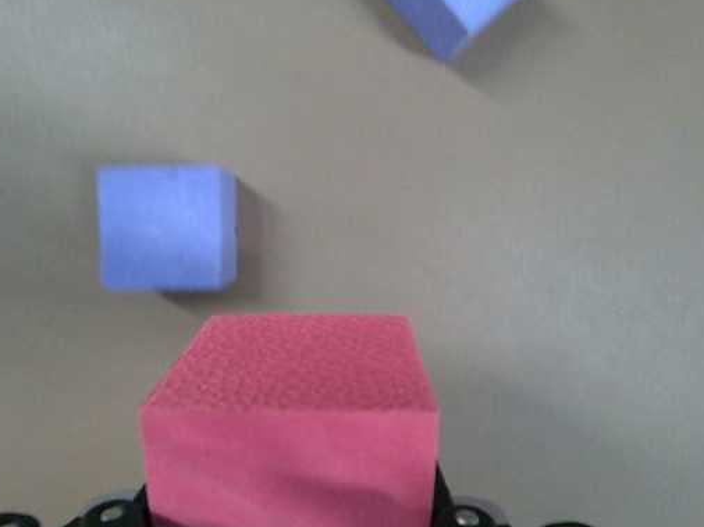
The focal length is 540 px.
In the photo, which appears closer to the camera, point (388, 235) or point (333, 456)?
point (333, 456)

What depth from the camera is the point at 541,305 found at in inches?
13.28

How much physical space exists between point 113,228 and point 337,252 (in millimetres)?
126

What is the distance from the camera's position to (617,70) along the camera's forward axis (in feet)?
1.076

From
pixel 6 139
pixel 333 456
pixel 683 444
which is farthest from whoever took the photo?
pixel 683 444

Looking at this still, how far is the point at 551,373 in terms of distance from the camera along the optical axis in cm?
34.2

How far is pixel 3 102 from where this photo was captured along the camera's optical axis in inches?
11.95

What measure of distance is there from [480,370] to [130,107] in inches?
10.35

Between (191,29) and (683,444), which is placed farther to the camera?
(683,444)

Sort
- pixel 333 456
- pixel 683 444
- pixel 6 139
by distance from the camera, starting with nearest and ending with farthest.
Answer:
1. pixel 333 456
2. pixel 6 139
3. pixel 683 444

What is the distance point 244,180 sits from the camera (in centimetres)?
31.7

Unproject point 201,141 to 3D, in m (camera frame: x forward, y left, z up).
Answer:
(0.314, 0.088, 0.071)

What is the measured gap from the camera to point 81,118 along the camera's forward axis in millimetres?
308

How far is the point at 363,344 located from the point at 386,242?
0.184m

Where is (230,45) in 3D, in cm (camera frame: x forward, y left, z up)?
(31.0, 7.0, 12.6)

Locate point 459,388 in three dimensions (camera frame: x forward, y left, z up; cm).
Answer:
(33.8, -6.8, -7.9)

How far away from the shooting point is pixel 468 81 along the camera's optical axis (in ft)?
1.057

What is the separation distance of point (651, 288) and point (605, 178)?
76 mm

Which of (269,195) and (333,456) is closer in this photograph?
(333,456)

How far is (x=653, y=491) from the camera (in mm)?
354

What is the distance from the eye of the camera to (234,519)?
11.5cm

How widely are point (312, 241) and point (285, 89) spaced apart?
0.090 meters

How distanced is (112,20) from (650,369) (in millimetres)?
389
